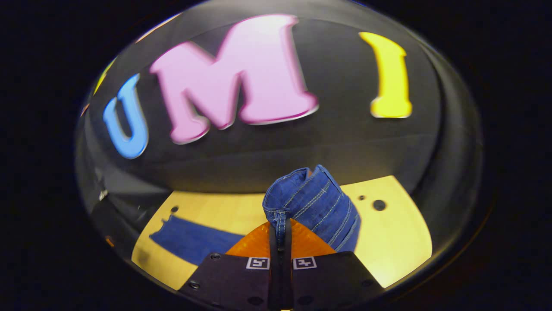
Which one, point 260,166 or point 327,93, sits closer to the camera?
point 327,93

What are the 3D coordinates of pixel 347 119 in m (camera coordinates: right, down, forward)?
(0.179, -0.112, 0.304)

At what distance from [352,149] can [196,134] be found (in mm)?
459

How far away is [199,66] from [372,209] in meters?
0.651

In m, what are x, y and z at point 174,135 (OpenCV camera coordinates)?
(-0.320, -0.082, 0.338)

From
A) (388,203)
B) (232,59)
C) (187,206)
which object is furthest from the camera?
(187,206)

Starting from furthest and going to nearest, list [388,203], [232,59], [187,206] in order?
[187,206] → [388,203] → [232,59]

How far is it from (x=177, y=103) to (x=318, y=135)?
0.401 m

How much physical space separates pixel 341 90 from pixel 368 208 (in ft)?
1.271

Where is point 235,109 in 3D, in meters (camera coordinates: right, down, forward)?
(-0.097, -0.131, 0.296)

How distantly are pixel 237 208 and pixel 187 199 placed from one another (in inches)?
11.17

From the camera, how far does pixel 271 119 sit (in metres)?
0.313

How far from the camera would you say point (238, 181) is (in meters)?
0.474

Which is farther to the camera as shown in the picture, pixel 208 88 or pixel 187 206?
pixel 187 206

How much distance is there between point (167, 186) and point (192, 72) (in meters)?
0.638

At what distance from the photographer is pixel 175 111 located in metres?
0.285

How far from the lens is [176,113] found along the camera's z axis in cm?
28.9

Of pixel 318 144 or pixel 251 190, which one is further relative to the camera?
pixel 251 190

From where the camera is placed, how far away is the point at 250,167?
0.433 m

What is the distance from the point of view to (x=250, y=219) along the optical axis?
39.0 cm

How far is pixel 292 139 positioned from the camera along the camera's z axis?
35.9cm

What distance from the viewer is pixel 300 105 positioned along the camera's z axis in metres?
0.286

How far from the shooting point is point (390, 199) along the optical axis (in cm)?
33.0
